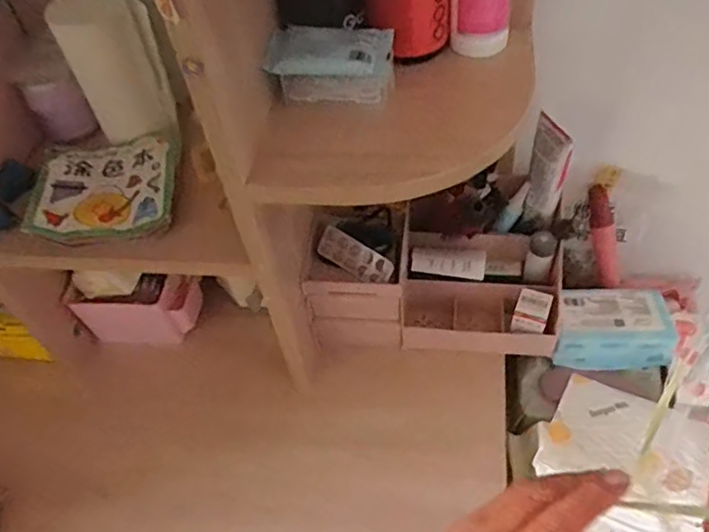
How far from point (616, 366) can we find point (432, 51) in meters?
0.423

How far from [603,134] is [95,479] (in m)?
0.737

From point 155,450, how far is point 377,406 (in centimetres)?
27.3

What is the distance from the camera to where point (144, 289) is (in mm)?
749

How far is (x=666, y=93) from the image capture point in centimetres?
73.9

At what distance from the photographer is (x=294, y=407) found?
724 mm

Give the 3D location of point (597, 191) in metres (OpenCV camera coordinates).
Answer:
(0.310, -0.094, 0.776)

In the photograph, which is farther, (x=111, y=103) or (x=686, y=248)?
(x=686, y=248)

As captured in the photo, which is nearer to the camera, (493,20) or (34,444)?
(493,20)

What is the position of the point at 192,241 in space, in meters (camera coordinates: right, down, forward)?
(-0.158, -0.024, 0.619)

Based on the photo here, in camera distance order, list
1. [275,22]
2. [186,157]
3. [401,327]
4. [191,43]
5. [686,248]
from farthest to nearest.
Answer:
[686,248] > [401,327] > [186,157] > [275,22] > [191,43]

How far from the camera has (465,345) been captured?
0.722 m

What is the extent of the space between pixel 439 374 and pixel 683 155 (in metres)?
0.417

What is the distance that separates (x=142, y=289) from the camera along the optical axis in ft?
2.454

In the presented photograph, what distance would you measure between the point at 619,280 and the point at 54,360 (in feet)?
2.395

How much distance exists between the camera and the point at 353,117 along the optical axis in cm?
55.5

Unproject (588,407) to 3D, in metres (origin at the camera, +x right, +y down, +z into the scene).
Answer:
(0.264, 0.159, 0.678)

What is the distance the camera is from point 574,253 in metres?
0.809

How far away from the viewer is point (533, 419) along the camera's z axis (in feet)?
2.304

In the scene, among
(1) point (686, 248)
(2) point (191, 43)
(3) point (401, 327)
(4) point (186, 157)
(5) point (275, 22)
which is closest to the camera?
(2) point (191, 43)

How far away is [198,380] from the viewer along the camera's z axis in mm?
777

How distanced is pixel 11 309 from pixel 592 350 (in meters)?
0.675
